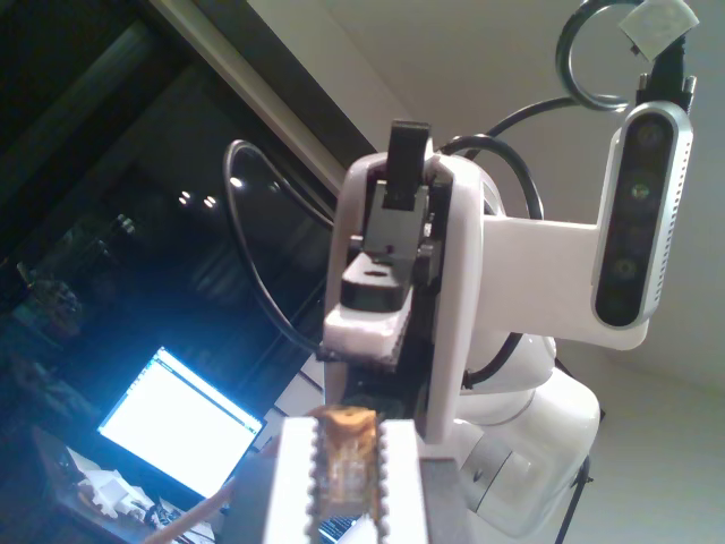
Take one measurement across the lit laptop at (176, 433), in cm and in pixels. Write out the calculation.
Actual size ≈ 27.5 cm
Endpoints: (153, 465), (212, 386)
Size in pixels = √((212 - 153)² + (465 - 386)²) = 99 px
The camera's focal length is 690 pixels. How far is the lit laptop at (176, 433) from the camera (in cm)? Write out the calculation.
Depth = focal length · actual size / size in pixels = 690 · 27.5 / 99 = 191.7 cm
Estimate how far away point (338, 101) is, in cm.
240.6
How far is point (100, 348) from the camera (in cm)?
230.9
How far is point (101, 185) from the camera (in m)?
2.33
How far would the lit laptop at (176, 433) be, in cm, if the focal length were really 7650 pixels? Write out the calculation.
Depth = focal length · actual size / size in pixels = 7650 · 27.5 / 99 = 2125.0 cm
